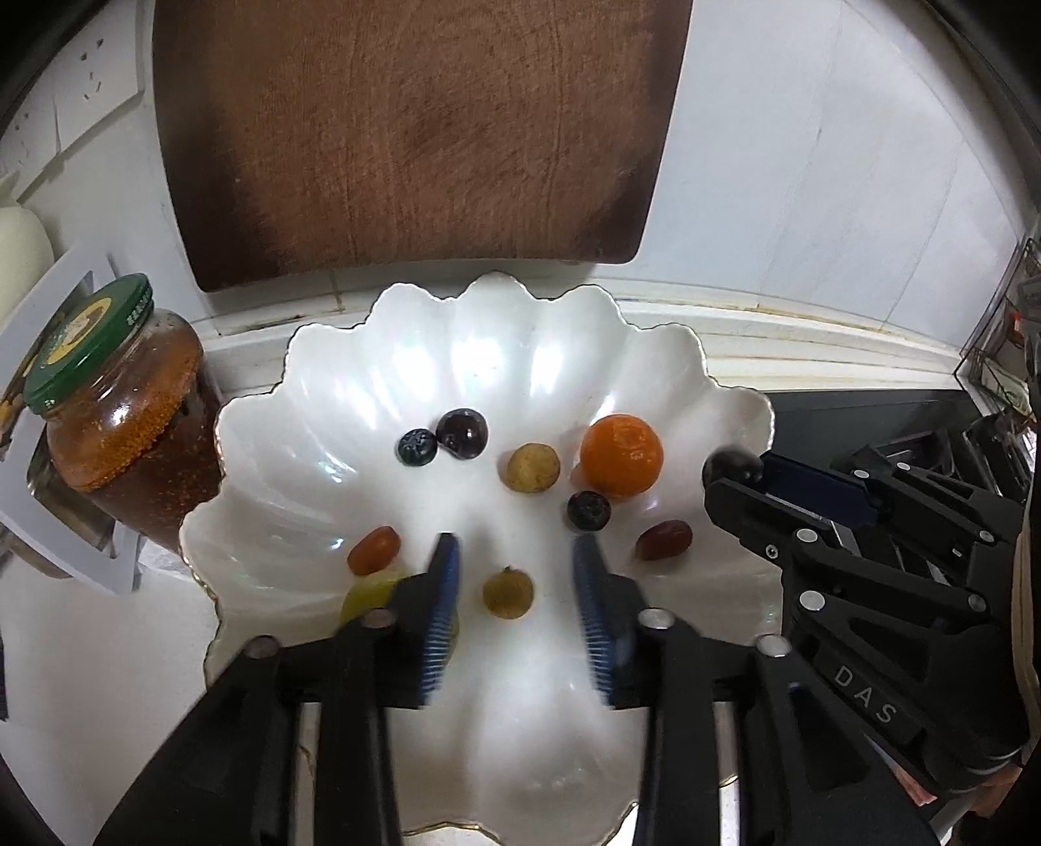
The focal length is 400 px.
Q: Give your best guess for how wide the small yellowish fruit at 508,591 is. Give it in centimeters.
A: about 2.4 cm
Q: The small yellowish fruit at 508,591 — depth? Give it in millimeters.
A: about 175 mm
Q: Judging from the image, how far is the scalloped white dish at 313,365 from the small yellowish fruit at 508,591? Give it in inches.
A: about 6.0 in
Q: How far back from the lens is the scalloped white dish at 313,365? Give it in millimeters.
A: about 192 mm
